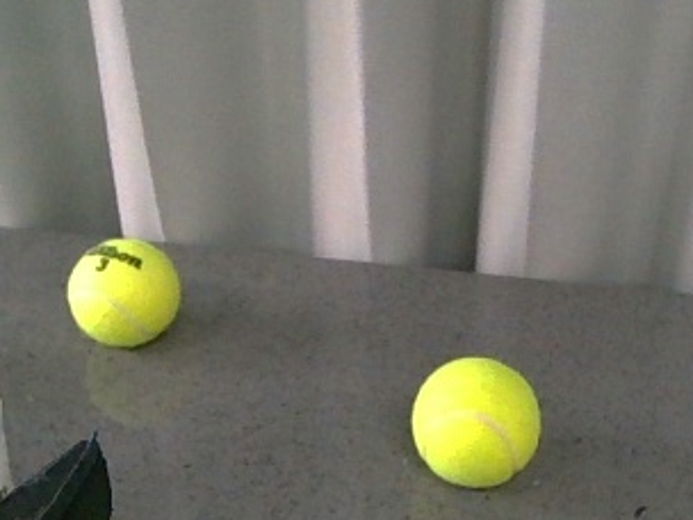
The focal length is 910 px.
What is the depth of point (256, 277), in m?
0.669
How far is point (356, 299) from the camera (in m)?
0.648
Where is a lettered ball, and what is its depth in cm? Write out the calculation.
Pixel: (121, 290)
Endpoints: (67, 294), (178, 294)
Size in the image = 178 - 67 = 111 px
Actual size: about 6.7 cm
Distance = focal length * actual size / size in the image = 910 * 6.7 / 111 = 54.9 cm
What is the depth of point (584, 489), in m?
0.486
